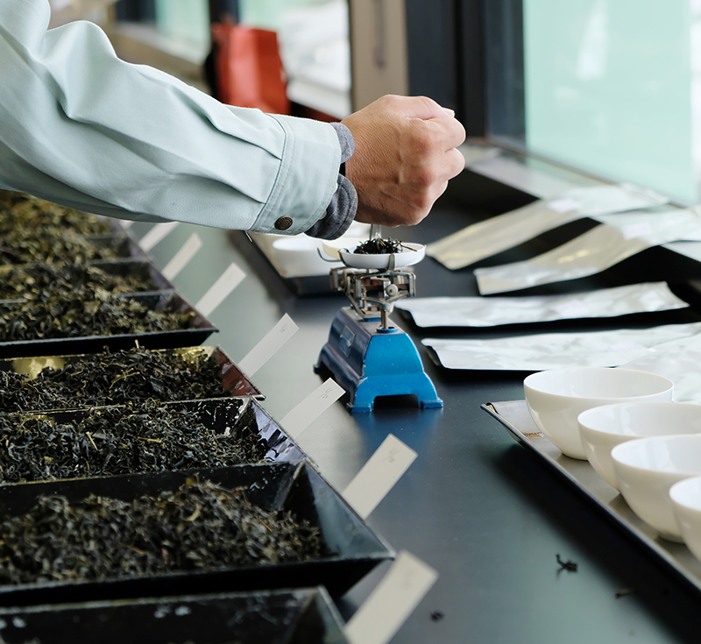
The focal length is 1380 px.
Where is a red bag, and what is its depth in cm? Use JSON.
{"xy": [249, 68], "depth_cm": 279.6}
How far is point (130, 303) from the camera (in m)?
1.340
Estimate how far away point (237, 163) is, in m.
0.992
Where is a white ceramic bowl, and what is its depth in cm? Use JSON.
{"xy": [584, 395], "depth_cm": 101.1}
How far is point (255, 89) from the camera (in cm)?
279.8
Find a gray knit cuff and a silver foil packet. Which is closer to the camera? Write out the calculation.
Gray knit cuff: at (340, 196), depth ≈ 104.5 cm
Silver foil packet: at (540, 306), depth ≈ 135.9 cm
Comparison: 104.5 < 135.9
Answer: gray knit cuff
